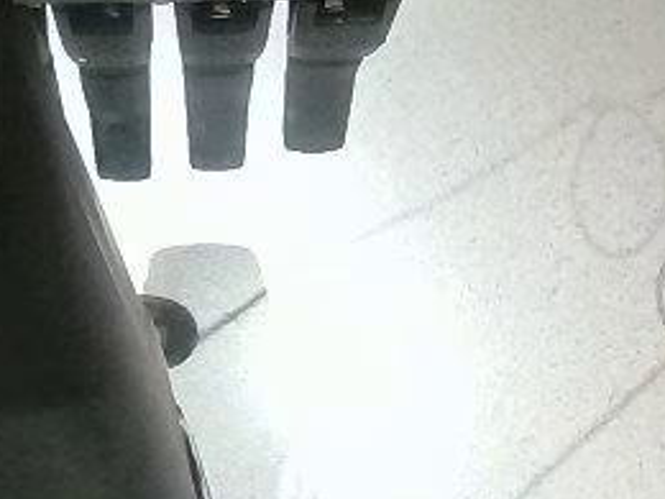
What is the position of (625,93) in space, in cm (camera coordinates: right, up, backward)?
(23.1, 12.6, -73.3)

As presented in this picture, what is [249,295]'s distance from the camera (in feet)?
2.232

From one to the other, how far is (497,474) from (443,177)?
0.834ft

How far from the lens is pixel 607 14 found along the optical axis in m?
0.739

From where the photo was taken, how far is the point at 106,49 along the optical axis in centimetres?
12.3

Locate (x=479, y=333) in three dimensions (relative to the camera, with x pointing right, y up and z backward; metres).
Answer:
(0.118, -0.072, -0.699)

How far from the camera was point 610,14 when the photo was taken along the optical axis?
0.740 m

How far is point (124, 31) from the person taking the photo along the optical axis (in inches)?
4.65

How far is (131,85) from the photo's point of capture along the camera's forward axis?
141 mm

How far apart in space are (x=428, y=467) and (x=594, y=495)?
0.134m

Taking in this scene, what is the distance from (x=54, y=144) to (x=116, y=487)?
4.0 cm

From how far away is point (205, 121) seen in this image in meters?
0.178

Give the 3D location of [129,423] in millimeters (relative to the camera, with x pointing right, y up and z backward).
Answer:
(-21, -18, -76)

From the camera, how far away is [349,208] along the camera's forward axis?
0.697 meters

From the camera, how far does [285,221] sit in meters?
0.689

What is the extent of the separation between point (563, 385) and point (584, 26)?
0.985ft

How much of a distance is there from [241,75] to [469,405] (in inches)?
22.34
